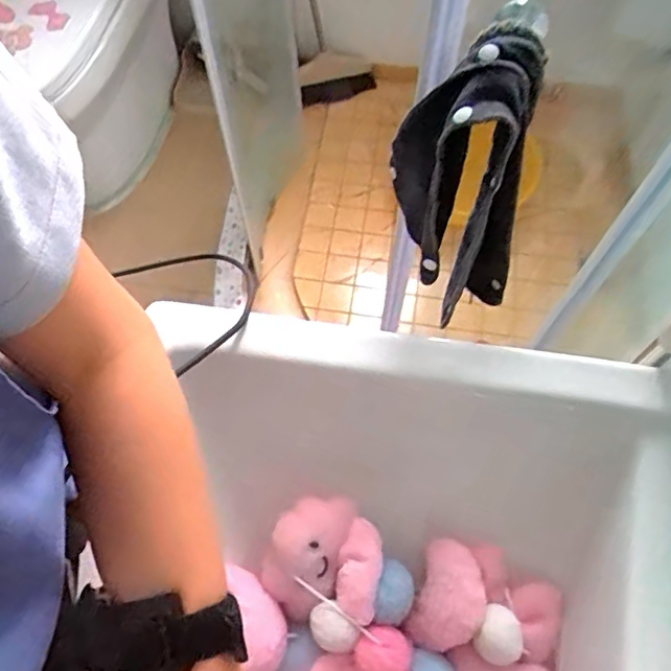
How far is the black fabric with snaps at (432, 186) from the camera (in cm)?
50.7
